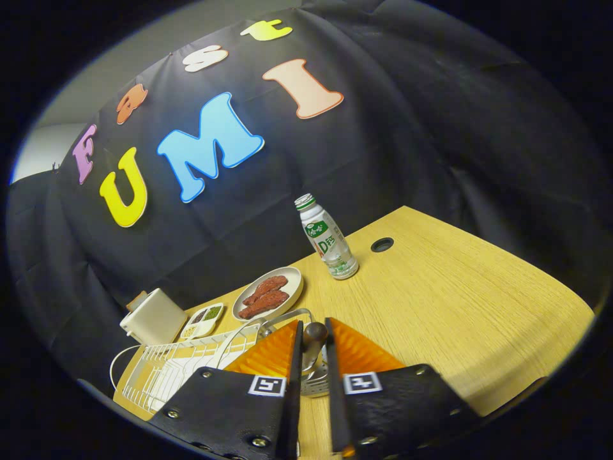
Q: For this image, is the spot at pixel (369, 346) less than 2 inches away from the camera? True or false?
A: False
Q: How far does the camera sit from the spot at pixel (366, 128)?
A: 54.1 centimetres
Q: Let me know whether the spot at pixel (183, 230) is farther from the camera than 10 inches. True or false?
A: True
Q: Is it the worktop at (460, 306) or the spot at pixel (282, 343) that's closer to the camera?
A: The spot at pixel (282, 343)
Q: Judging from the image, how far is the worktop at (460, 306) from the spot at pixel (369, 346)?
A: 17.9 centimetres
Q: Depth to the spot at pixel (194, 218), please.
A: 62.6 centimetres
